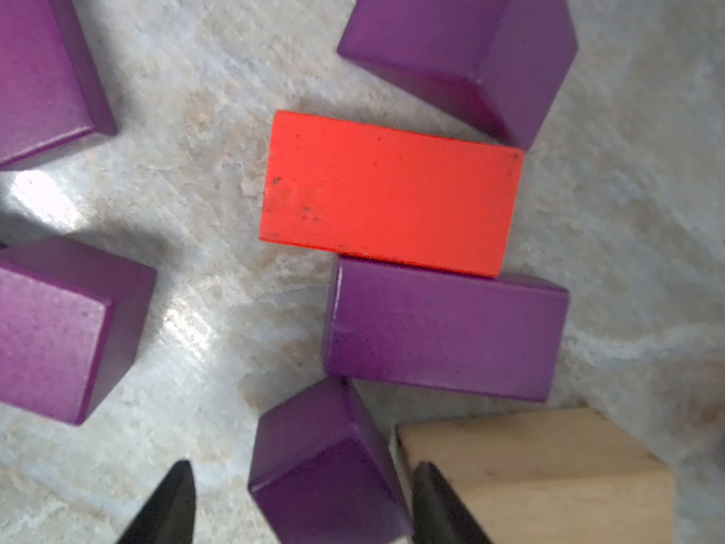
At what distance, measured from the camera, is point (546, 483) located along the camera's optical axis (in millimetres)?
112

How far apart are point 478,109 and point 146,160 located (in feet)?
0.27

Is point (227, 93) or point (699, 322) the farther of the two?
point (699, 322)

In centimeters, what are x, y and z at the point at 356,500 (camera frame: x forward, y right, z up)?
(10.6, -0.2, -5.0)

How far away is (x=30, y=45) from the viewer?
84mm

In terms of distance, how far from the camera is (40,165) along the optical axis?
0.10 m

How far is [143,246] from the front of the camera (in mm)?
111

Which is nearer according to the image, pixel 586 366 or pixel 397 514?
pixel 397 514

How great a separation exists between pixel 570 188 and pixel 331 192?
69 mm

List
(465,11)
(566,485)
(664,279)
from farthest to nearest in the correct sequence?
(664,279)
(566,485)
(465,11)

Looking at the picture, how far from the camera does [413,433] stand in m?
0.13

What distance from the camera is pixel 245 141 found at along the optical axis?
109mm

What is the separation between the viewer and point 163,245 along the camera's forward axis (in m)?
0.11

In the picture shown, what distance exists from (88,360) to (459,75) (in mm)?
97

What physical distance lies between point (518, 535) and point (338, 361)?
57mm

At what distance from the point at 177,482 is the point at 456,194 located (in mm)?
83

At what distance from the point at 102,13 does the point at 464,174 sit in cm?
9.6

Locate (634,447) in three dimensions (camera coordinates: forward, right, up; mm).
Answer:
(122, 68, -41)

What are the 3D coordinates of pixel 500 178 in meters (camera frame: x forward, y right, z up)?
(0.105, 0.032, 0.021)

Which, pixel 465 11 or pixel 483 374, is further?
pixel 483 374

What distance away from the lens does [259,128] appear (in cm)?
10.9

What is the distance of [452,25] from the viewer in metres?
0.09

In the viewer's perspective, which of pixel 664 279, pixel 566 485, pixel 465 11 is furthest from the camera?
pixel 664 279
